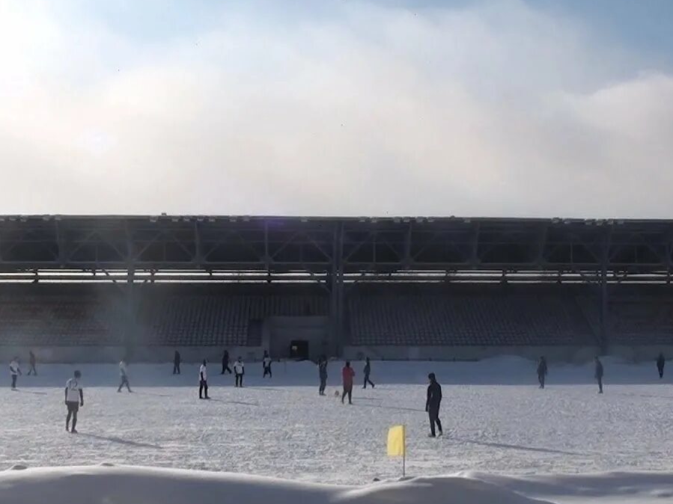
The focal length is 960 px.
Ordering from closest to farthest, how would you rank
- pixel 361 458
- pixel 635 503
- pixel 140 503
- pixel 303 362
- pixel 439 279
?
pixel 140 503
pixel 635 503
pixel 361 458
pixel 303 362
pixel 439 279

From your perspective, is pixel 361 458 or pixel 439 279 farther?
pixel 439 279

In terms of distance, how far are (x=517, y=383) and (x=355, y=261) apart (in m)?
14.8

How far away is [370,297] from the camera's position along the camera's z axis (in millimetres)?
57797

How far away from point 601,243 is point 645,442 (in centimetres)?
3585

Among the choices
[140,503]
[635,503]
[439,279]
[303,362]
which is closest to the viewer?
[140,503]

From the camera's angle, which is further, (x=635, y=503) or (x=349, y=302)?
(x=349, y=302)

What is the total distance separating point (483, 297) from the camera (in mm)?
58249

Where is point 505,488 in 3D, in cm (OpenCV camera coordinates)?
(166, 233, 941)

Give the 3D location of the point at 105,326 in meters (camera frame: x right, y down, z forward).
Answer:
(-12.72, 4.12, 53.90)

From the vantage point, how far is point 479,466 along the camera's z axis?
15402 millimetres

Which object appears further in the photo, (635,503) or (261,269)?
(261,269)

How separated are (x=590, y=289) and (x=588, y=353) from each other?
667 cm

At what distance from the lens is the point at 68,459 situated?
16416 mm

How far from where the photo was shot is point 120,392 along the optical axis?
1412 inches

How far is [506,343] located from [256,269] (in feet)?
48.8

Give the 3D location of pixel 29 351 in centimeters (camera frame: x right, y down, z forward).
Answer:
(-1550, 502, 4952)

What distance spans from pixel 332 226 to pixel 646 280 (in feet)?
70.0

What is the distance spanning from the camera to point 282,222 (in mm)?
51205

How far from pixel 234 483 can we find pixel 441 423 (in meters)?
15.2

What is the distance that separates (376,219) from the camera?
168 ft

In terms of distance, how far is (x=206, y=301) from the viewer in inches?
2256

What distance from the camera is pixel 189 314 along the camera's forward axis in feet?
183
